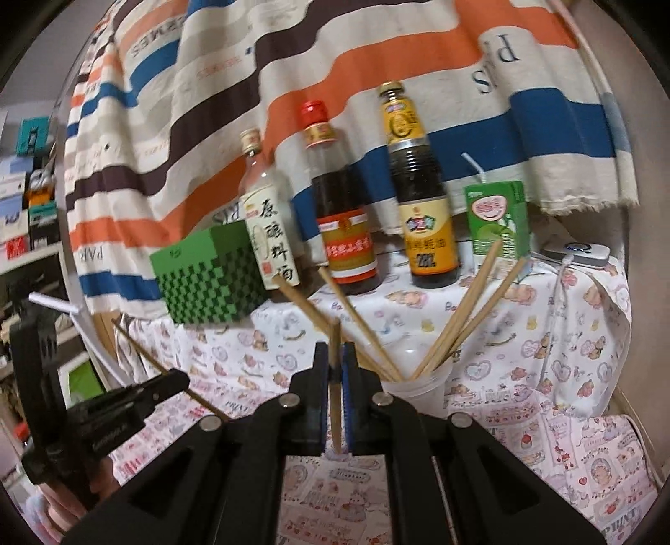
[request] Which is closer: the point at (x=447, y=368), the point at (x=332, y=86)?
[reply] the point at (x=447, y=368)
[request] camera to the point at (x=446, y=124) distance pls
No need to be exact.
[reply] 245 millimeters
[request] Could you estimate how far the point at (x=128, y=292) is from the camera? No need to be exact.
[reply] 449 millimeters
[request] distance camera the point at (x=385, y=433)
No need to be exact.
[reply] 66 millimeters
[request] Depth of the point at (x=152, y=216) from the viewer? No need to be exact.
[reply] 417 millimeters
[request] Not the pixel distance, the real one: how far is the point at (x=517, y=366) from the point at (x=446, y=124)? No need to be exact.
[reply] 310 millimeters
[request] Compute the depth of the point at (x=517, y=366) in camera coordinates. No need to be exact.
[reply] 248 millimeters
